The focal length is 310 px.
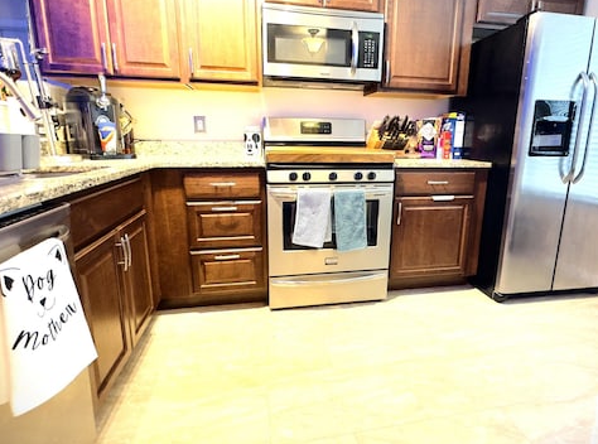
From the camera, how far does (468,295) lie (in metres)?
2.15

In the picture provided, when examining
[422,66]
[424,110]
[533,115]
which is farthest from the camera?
[424,110]

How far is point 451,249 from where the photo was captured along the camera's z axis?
7.02 feet

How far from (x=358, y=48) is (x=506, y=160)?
1211 mm

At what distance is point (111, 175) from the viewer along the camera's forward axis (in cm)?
127

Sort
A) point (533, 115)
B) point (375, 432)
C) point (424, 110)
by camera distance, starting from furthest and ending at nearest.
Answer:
point (424, 110) → point (533, 115) → point (375, 432)

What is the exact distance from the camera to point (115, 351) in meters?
1.39

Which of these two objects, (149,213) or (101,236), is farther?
(149,213)

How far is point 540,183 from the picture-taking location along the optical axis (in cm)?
182

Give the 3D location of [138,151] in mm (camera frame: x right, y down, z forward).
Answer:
(-1101, -502, 2297)

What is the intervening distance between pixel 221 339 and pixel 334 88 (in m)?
1.86

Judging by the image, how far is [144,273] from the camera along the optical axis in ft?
5.84

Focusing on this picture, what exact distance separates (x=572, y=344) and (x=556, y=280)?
1.95 ft

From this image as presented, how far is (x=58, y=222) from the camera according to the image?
0.96 meters

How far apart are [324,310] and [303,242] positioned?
48 cm

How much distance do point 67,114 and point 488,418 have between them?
2571 mm

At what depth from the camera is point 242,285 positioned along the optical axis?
2.04m

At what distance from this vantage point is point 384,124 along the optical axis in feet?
7.40

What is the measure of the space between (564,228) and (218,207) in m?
2.24

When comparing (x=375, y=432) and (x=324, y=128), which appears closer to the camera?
(x=375, y=432)

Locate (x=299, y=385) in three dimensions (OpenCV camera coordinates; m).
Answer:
(0.02, 0.72, 1.45)

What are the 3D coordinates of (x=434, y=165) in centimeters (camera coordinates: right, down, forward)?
(90, -37, 195)

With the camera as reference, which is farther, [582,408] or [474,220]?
[474,220]
